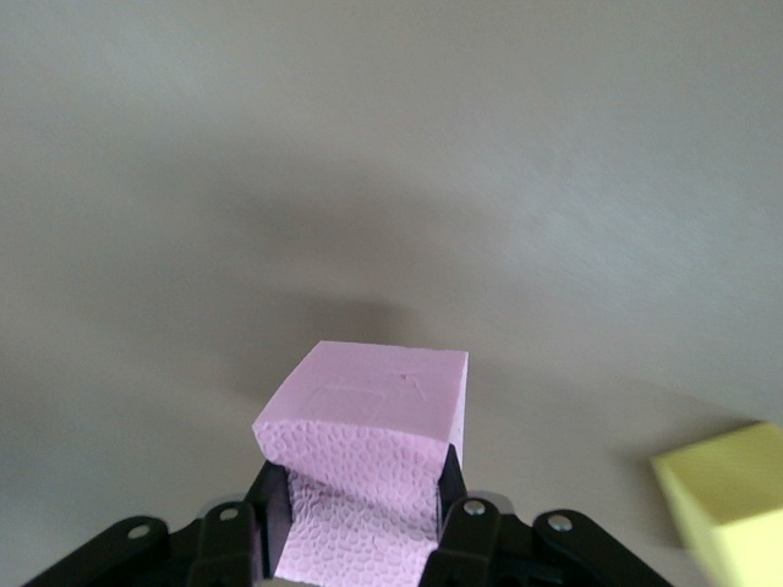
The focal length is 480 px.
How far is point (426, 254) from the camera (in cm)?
25.1
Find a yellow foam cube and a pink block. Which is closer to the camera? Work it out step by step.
Yellow foam cube: at (722, 483), depth ≈ 22.6 cm
Pink block: at (360, 424), depth ≈ 13.4 cm
Compare the depths: 13.4 < 22.6
Closer: pink block
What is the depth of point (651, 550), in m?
0.270
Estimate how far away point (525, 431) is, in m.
0.263
